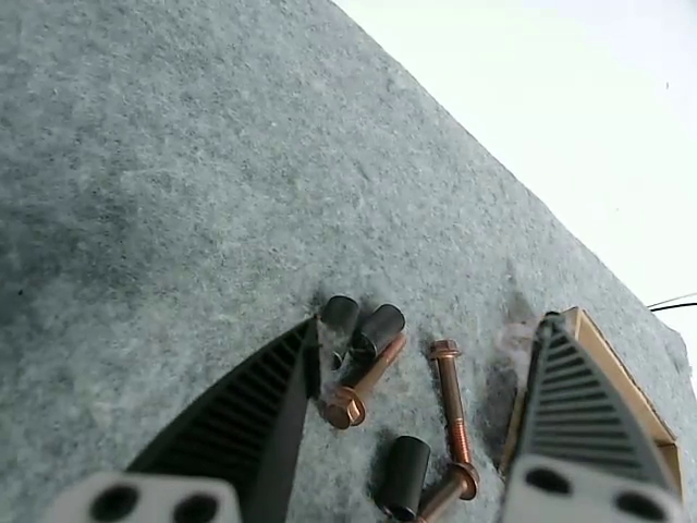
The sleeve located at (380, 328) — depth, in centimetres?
24.9 centimetres
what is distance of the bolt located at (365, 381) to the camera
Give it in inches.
9.1 inches
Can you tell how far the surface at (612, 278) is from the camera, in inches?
23.9 inches
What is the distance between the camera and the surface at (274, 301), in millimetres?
227 millimetres
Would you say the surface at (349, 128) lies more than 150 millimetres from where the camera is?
yes
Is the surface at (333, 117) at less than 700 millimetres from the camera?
yes
